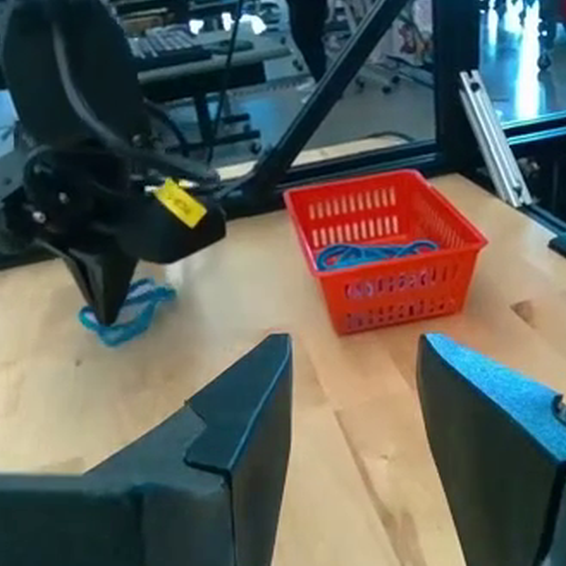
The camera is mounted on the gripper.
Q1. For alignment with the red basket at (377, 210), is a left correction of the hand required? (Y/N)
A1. N

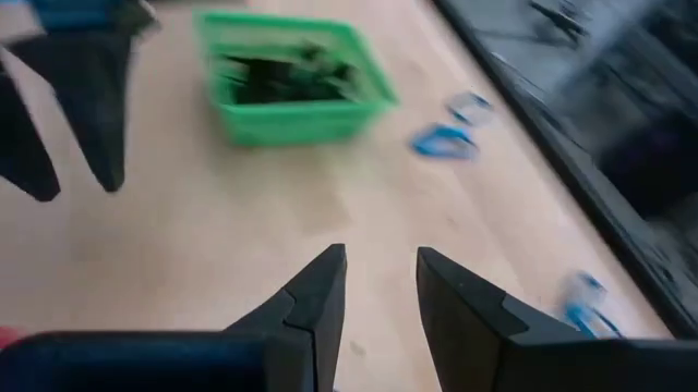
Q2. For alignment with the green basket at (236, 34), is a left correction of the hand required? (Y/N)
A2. Y

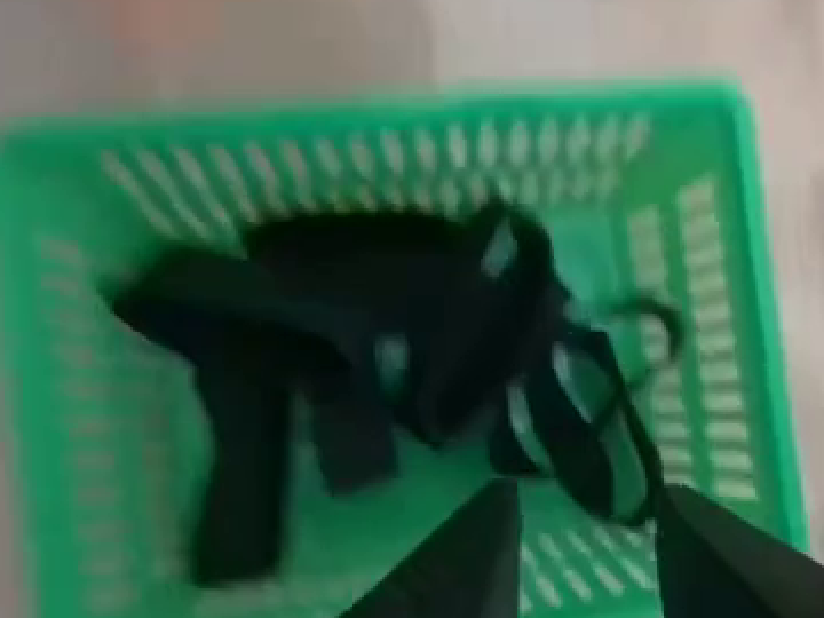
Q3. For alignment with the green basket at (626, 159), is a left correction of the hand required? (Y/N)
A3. N

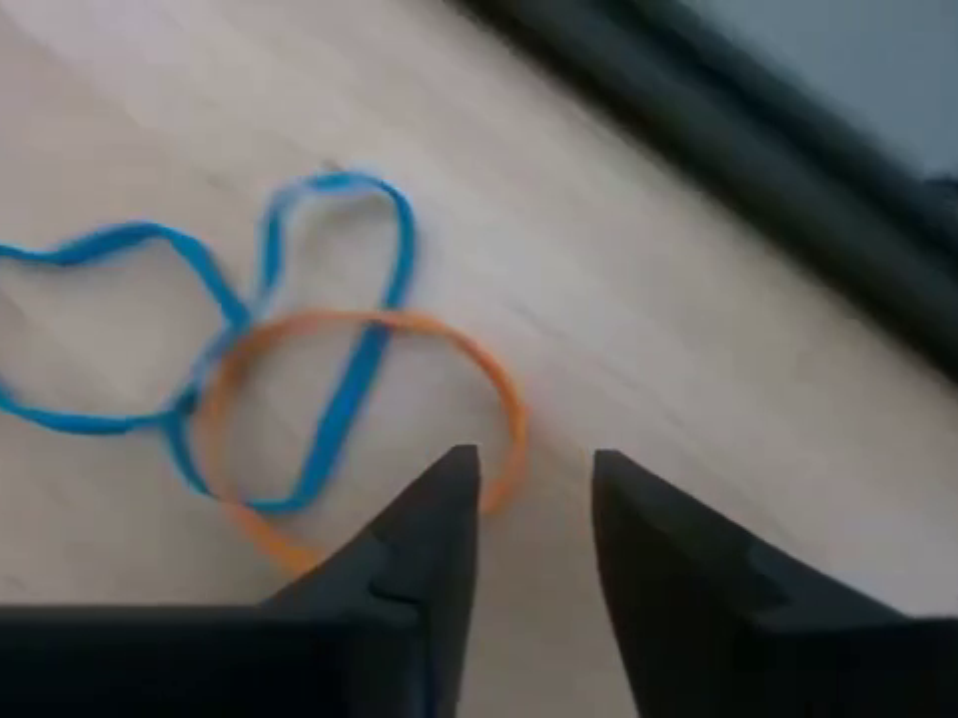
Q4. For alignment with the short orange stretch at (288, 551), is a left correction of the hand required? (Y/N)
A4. Y

